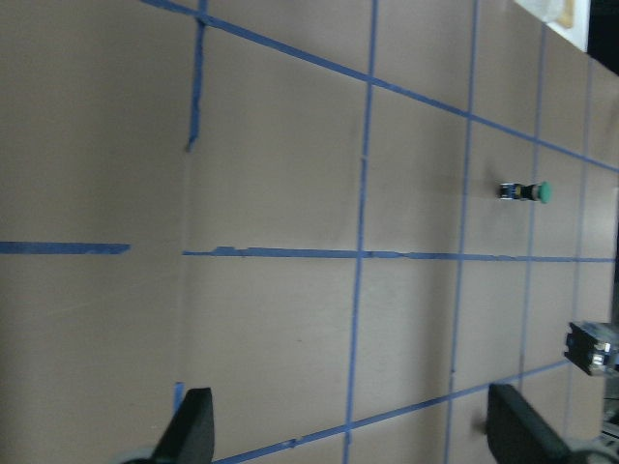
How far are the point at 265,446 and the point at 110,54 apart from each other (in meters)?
0.455

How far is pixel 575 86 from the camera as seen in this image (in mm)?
929

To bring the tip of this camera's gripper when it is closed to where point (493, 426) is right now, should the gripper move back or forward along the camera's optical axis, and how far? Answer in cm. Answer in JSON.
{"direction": "back", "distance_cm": 2.0}

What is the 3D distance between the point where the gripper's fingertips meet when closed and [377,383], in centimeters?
51.5

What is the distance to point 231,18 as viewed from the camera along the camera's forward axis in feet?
1.538

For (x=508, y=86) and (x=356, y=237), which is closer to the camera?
(x=356, y=237)

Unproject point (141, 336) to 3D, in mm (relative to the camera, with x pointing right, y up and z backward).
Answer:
(-168, -103, -438)

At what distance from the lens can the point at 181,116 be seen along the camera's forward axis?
44.5 centimetres

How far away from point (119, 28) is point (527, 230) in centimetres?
76.3

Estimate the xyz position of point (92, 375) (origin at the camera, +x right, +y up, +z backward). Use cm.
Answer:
(-20.5, -13.4, -41.4)

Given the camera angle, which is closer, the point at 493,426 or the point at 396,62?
the point at 493,426

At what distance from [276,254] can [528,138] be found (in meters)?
0.577

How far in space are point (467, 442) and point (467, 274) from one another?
307mm

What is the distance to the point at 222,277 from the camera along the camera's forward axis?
48.6cm

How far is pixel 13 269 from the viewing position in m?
0.371

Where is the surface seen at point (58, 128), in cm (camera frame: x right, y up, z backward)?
(-21.9, 8.9, -38.3)

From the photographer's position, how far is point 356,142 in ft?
1.916

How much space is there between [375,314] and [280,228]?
0.204 m

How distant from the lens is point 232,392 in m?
0.503

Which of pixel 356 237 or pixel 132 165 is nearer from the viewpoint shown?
pixel 132 165

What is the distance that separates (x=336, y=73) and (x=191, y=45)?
18.7 centimetres

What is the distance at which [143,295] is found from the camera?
436 mm

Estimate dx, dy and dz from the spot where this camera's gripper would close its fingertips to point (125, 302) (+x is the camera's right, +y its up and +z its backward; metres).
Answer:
(-0.192, -0.009, -0.266)

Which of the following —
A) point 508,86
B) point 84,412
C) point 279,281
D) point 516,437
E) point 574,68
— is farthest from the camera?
point 574,68

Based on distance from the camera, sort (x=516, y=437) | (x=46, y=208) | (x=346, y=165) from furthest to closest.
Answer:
(x=346, y=165), (x=46, y=208), (x=516, y=437)

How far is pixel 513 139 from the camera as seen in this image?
0.802 m

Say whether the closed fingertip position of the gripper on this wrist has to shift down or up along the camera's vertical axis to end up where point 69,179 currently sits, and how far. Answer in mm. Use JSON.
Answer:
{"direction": "up", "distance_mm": 104}
